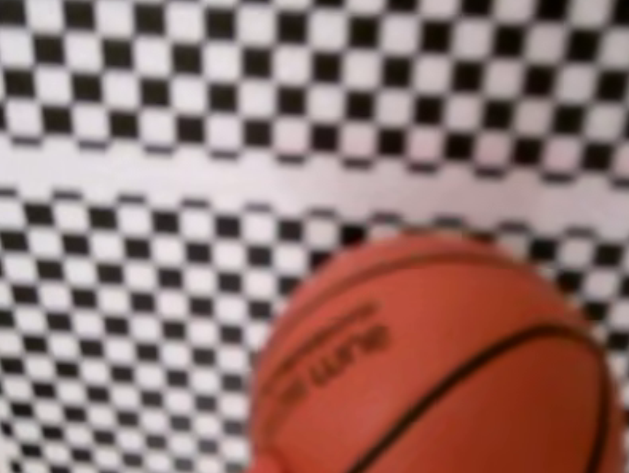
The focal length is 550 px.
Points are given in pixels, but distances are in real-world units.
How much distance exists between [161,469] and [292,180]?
0.091m

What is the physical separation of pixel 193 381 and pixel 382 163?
7.2 cm

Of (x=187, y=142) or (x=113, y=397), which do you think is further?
(x=113, y=397)

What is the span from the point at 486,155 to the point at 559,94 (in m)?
0.018

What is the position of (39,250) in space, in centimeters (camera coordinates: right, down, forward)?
(-5.9, 0.3, 12.5)

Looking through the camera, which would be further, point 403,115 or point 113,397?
point 113,397

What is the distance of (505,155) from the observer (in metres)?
0.110

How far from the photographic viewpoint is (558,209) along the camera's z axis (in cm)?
11.5

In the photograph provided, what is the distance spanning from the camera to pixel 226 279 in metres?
0.127

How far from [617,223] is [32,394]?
0.144 m

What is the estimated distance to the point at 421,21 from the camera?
0.099 metres

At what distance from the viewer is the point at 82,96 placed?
0.109 metres

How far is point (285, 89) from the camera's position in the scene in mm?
106

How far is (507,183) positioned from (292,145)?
0.150 feet

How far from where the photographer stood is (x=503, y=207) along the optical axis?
0.116 metres

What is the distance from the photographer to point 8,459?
0.156 meters

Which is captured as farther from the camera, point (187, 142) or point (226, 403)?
point (226, 403)

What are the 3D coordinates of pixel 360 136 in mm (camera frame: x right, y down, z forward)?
(9, -20, 110)

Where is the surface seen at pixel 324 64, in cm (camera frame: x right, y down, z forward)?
(0.2, -3.3, 10.3)

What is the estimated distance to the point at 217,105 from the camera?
4.26 inches

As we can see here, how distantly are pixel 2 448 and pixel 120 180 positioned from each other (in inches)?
3.41
